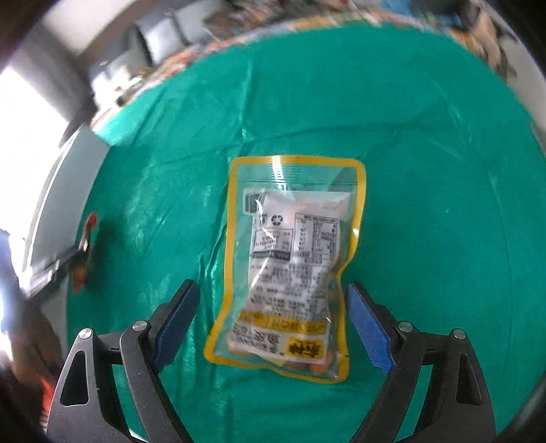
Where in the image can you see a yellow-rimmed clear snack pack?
(290,266)

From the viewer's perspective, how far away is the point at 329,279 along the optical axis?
0.360ft

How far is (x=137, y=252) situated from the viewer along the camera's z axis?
0.198 metres

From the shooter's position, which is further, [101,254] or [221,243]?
[101,254]

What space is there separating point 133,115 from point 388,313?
0.574 m

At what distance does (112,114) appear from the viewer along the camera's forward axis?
744 millimetres

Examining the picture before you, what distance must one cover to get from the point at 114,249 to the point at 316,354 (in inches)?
10.19

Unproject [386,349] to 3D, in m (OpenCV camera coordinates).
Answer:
(0.044, 0.047, 0.061)

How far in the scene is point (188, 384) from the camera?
0.426 feet

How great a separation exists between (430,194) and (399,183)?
0.028 metres

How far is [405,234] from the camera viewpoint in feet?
0.404

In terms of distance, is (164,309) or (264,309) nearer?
(164,309)

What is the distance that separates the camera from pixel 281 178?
0.134m

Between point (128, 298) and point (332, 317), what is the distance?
20.6 cm

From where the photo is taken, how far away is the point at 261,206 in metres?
0.131

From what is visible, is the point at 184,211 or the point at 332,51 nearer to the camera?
the point at 184,211

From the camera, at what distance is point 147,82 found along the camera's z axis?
709 mm

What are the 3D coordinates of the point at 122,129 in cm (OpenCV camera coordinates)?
(-35.2, -23.2, 37.1)
